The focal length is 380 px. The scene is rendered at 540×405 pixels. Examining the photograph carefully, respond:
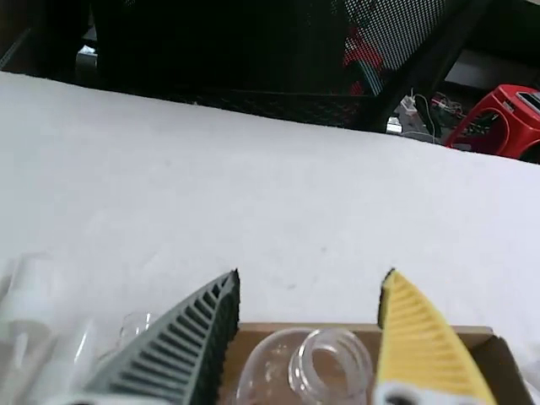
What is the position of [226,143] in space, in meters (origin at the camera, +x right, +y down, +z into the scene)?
(-0.026, -0.039, 0.274)

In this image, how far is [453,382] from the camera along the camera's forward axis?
0.224 feet

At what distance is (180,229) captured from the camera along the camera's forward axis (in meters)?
0.222

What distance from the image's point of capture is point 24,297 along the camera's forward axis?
17.8 centimetres

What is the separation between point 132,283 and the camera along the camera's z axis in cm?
19.7

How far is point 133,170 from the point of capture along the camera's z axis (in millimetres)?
238

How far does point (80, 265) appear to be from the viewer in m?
0.195

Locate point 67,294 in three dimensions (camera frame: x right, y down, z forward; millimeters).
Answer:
(-94, 46, 185)

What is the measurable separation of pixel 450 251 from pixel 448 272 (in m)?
0.019

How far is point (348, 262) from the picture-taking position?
9.50 inches

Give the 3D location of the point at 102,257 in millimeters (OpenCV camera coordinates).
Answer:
(-83, 31, 200)

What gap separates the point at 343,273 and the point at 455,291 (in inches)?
3.00

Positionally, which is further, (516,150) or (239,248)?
(516,150)

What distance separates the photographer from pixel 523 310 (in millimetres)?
252

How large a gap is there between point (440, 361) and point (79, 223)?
190mm

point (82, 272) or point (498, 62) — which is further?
point (498, 62)

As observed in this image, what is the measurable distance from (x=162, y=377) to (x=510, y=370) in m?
0.168

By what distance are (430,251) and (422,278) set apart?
0.081 feet

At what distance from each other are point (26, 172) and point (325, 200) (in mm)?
184

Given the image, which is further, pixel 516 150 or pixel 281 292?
pixel 516 150

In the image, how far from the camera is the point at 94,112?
25.7cm

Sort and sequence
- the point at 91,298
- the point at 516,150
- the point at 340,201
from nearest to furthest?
the point at 91,298
the point at 340,201
the point at 516,150

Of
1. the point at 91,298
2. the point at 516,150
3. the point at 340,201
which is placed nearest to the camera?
the point at 91,298
